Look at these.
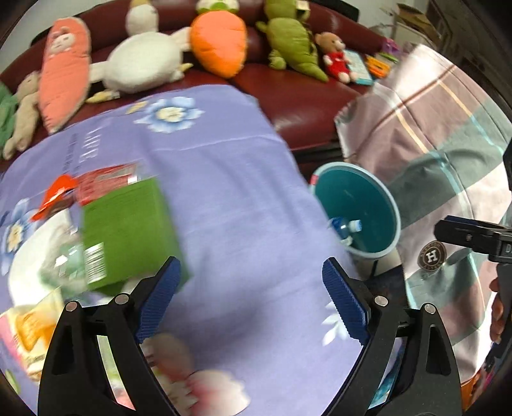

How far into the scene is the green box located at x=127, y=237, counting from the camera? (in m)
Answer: 0.146 m
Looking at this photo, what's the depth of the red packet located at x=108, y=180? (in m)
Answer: 0.187 m
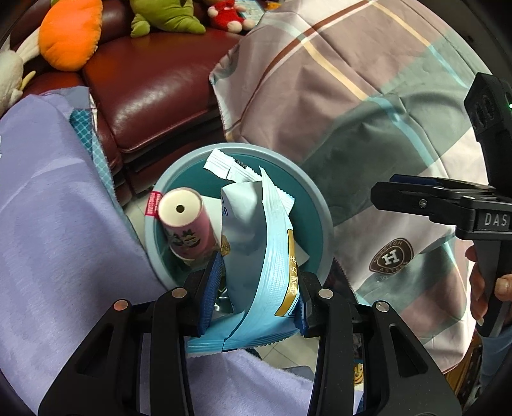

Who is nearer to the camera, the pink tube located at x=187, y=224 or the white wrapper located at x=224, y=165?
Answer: the white wrapper
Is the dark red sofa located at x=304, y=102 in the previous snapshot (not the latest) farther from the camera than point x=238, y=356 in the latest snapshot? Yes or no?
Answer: yes
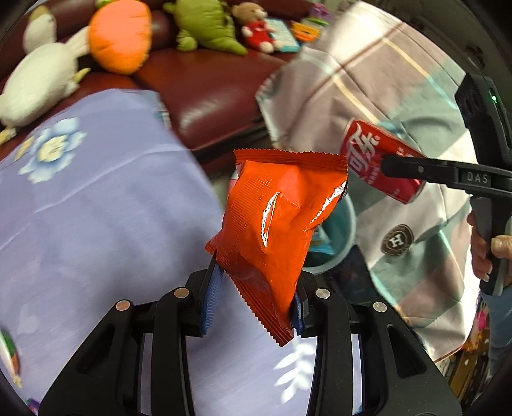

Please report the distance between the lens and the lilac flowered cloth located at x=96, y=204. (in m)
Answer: 0.168 m
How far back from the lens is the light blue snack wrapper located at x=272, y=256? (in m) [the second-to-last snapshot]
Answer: 0.082 m
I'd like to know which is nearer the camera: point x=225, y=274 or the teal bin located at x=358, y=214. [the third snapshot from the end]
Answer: point x=225, y=274
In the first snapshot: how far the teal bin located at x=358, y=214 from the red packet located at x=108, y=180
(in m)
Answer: 0.558 m
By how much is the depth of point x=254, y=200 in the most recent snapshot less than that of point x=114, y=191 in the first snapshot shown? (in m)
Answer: 0.081 m
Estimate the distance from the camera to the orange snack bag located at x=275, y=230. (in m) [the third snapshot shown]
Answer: 0.082 m
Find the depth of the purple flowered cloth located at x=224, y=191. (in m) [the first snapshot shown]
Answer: 0.256 m
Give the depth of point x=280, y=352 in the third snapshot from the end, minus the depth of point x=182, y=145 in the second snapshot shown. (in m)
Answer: -0.294 m
